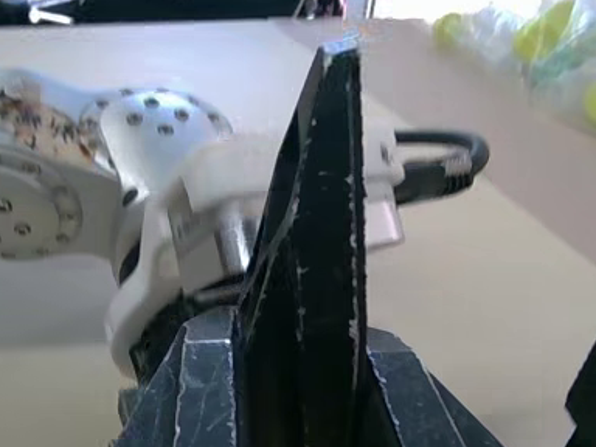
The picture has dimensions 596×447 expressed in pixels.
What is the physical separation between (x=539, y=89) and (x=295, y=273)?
0.51m

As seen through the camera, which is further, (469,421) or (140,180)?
(140,180)

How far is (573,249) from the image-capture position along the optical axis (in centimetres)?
33.1

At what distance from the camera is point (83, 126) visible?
7.92 inches

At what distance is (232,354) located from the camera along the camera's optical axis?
0.07 meters

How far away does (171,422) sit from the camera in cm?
6.2

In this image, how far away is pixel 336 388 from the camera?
69mm

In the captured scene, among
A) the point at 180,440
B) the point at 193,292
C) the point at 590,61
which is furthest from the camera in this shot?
the point at 590,61

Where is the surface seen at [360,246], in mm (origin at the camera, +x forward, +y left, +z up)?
(71, -7, -3)

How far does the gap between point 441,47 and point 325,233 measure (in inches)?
23.93

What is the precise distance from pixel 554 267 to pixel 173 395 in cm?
28.3

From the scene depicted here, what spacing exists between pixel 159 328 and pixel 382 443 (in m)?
0.11

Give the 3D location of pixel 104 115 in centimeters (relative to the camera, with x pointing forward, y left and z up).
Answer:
(20.6, 6.6, 3.7)

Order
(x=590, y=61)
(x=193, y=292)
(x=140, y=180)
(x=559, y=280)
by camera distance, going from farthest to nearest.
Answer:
(x=590, y=61) > (x=559, y=280) > (x=140, y=180) > (x=193, y=292)

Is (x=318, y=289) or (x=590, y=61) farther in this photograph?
(x=590, y=61)

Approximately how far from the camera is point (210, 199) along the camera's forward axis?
13.9 cm

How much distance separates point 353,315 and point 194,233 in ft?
0.27

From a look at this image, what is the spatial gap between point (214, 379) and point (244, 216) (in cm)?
7.5

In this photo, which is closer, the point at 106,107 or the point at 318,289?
the point at 318,289

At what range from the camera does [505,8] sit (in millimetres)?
577

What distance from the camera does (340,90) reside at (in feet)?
0.24

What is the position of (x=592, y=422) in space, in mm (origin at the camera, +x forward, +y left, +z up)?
(90, -42, -29)

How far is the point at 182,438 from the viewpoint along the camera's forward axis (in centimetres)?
6.0
